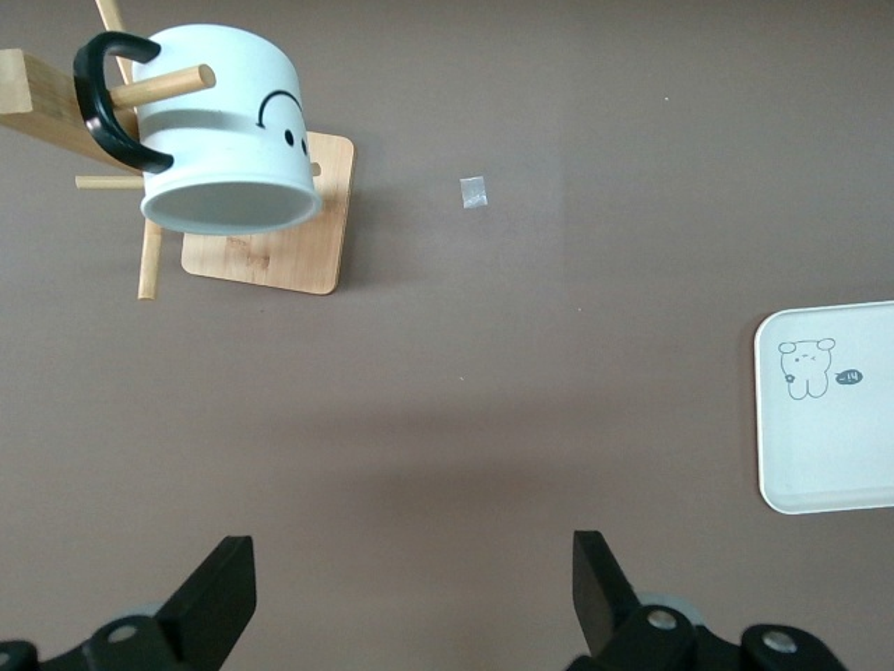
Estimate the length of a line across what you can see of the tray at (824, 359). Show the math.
Physical size ≈ 21.6 cm
Opposite edges: (823, 308), (829, 511)
Size in the image = sqrt((829 - 823)^2 + (511 - 308)^2) = 203 px
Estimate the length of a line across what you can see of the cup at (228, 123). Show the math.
Physical size ≈ 10.4 cm
Opposite edges: (102, 147), (302, 110)
Size in the image = sqrt((302 - 102)^2 + (147 - 110)^2) = 203 px
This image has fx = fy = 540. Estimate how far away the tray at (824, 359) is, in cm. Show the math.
Depth = focal length * physical size / size in the image = 540 * 21.6 / 203 = 57.5 cm
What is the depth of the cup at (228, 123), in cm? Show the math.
Depth = focal length * physical size / size in the image = 540 * 10.4 / 203 = 27.7 cm
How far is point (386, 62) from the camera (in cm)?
54.2
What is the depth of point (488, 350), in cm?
56.6
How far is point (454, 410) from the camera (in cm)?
57.2
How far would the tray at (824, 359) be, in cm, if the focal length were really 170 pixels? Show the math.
Depth = focal length * physical size / size in the image = 170 * 21.6 / 203 = 18.1 cm
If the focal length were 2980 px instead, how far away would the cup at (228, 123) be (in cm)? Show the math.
Depth = focal length * physical size / size in the image = 2980 * 10.4 / 203 = 152.7 cm
